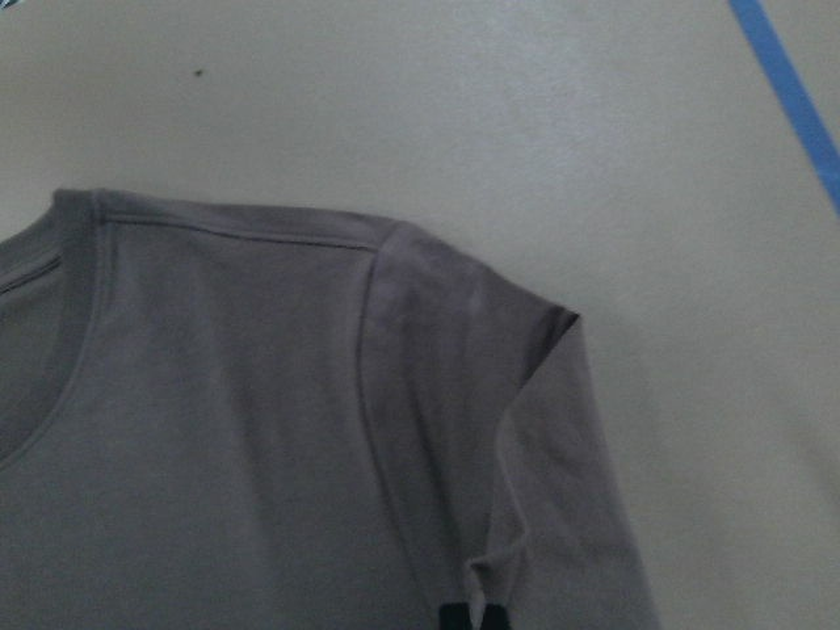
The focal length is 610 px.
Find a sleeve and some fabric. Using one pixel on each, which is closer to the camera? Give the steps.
Sleeve: pixel (496, 475), depth ≈ 20.8 cm
Fabric: pixel (284, 416), depth ≈ 23.6 cm
Comparison: 20.8 < 23.6
Closer: sleeve
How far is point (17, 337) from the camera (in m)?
0.266
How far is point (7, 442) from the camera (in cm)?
25.6
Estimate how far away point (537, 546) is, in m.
0.192
